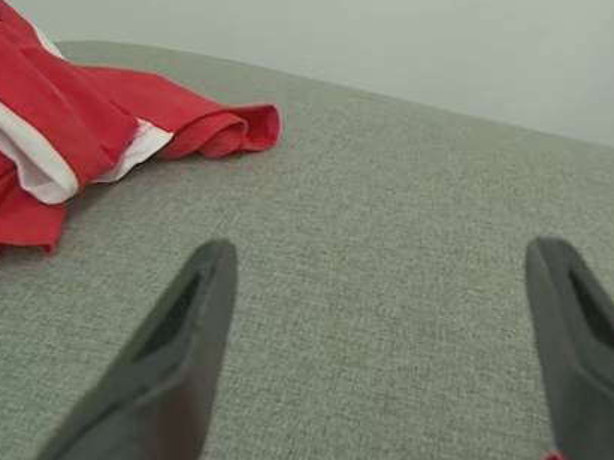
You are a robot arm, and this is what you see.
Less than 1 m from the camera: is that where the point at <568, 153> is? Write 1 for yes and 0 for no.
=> 1
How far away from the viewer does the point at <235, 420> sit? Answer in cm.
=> 22 cm, roughly.
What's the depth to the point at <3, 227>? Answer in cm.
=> Roughly 26 cm.
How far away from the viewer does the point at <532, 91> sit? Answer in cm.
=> The camera is 59 cm from the point at <532, 91>.
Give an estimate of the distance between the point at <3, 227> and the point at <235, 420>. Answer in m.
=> It comes to 0.11 m.
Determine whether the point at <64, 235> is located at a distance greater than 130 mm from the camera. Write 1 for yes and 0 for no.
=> 1
